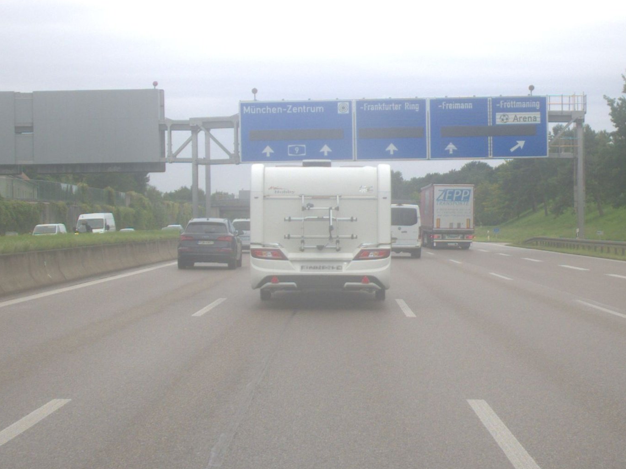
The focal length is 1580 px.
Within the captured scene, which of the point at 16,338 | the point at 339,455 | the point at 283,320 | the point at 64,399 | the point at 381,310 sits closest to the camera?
the point at 339,455

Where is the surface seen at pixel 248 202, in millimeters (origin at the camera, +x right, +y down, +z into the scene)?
(-1064, -524, 25944)

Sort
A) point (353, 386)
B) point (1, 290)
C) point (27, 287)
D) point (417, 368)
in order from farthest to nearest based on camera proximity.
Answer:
point (27, 287), point (1, 290), point (417, 368), point (353, 386)

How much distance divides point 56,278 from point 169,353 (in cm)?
1767

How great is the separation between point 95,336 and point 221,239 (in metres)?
27.7

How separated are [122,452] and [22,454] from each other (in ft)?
2.11

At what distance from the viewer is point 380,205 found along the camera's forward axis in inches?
1024

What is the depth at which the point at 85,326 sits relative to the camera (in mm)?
22578

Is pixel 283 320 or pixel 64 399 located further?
pixel 283 320

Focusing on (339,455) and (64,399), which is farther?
(64,399)

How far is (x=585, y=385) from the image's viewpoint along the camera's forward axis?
15077 mm

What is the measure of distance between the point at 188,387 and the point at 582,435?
4.46 meters

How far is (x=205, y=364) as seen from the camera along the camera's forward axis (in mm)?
17033

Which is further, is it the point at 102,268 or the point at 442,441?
the point at 102,268

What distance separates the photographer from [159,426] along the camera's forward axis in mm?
11877

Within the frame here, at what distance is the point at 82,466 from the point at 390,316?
16120mm

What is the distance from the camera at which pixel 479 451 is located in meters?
10.5

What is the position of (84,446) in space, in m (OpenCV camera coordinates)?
(-1.54, 1.43, 10.69)

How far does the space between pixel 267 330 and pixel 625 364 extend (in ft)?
20.5

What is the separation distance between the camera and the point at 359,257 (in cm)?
2599

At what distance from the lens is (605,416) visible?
1247 centimetres

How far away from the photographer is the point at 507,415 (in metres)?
12.5

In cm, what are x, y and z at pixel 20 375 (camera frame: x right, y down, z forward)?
(-286, 137, 1545)
